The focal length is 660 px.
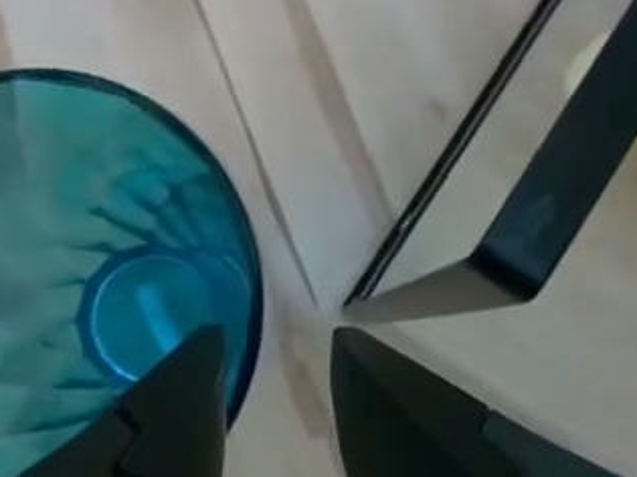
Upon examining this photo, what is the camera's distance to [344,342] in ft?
0.324

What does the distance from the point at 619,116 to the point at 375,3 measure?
210 millimetres

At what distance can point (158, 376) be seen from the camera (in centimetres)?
8.1

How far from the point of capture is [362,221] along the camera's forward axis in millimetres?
277

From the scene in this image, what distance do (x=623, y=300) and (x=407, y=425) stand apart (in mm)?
181

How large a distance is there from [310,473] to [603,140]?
0.198 meters

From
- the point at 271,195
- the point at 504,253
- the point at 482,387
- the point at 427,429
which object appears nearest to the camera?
the point at 427,429

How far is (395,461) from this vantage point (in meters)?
0.079

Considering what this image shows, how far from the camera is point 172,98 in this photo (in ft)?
0.921

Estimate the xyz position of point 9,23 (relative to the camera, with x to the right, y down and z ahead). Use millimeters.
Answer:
(-141, -99, 282)

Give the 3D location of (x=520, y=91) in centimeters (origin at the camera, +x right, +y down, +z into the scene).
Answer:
(7.0, -5.1, 24.3)

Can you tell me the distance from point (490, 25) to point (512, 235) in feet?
0.724

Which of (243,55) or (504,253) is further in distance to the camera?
(243,55)

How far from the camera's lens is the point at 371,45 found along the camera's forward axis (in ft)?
0.947

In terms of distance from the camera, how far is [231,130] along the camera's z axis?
0.280 metres

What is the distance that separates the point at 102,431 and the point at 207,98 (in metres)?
0.232

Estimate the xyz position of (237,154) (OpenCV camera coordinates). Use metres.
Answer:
(-0.035, -0.036, 0.278)

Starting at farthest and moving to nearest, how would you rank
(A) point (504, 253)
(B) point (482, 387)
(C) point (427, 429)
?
1. (B) point (482, 387)
2. (A) point (504, 253)
3. (C) point (427, 429)

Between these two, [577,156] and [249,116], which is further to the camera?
[249,116]

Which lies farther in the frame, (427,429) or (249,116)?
(249,116)

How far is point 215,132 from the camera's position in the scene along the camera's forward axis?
279 mm

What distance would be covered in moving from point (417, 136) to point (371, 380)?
0.210 metres

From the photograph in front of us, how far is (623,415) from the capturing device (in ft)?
0.744
